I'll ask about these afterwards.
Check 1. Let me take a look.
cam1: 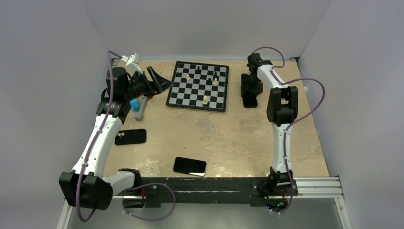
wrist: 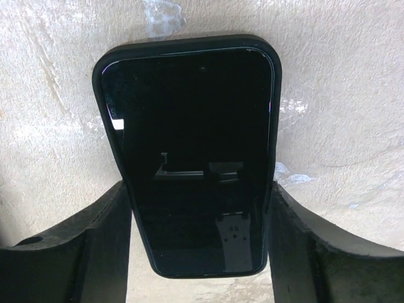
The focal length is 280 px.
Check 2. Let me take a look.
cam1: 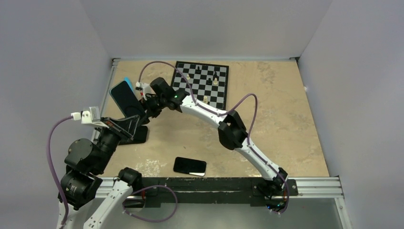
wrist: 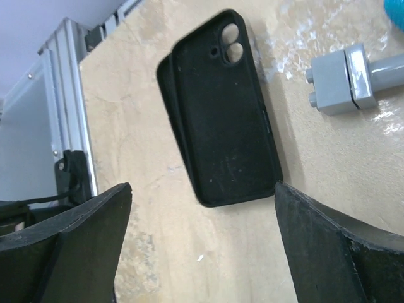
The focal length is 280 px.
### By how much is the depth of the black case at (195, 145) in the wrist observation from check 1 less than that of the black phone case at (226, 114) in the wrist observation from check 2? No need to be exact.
4 inches

